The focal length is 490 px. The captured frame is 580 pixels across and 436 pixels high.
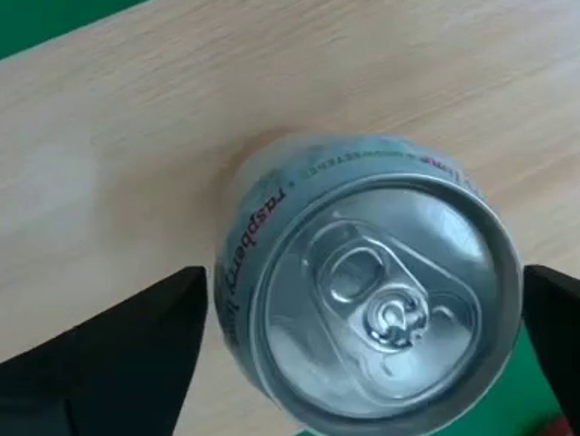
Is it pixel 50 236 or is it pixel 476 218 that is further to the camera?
pixel 50 236

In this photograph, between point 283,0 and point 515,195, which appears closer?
point 283,0

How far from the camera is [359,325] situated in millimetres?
95

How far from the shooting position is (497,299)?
0.321 ft

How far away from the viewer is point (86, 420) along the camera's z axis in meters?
0.064

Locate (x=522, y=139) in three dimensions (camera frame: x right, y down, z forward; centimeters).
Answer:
(10.9, -3.7, 22.1)

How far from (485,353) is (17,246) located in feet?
0.585

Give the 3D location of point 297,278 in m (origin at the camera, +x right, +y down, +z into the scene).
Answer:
(0.002, 0.011, 0.093)

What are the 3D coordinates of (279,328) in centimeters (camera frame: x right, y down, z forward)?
(-0.2, 2.1, 9.4)

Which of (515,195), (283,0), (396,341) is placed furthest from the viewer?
(515,195)

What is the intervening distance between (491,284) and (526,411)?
26.0 centimetres

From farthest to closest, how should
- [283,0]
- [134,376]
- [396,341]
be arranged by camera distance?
[283,0] > [396,341] > [134,376]

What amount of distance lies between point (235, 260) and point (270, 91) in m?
0.122

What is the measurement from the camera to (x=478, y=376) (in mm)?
100

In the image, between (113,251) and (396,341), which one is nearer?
(396,341)

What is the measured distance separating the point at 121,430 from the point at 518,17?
22.3 cm

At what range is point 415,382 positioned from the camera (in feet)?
0.322

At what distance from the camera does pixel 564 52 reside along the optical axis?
21.6cm

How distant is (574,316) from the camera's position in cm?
8.5

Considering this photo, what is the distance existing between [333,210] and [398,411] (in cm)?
4.4

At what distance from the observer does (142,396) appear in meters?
0.078

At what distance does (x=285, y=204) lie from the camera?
0.302 feet

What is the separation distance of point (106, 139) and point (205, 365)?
4.11 inches
